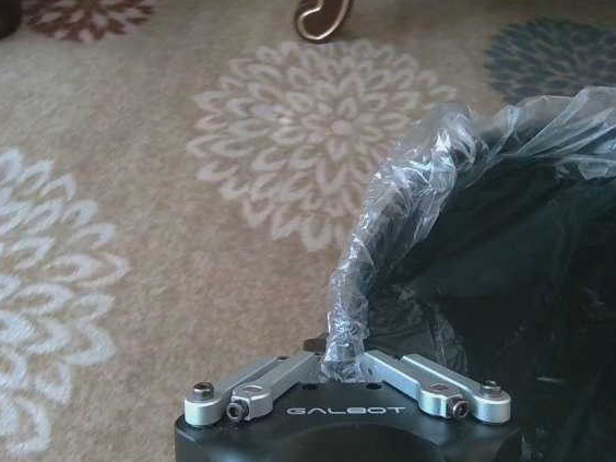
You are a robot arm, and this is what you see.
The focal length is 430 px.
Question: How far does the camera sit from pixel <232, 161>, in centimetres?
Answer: ~60.7 cm

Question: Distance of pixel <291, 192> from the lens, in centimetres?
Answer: ~58.9 cm

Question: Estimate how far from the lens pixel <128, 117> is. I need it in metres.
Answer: ~0.631 m

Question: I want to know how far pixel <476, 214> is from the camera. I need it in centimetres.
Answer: ~20.3 cm

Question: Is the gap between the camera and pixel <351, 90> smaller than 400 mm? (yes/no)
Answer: no

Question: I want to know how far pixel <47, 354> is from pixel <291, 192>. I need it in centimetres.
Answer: ~34.2 cm

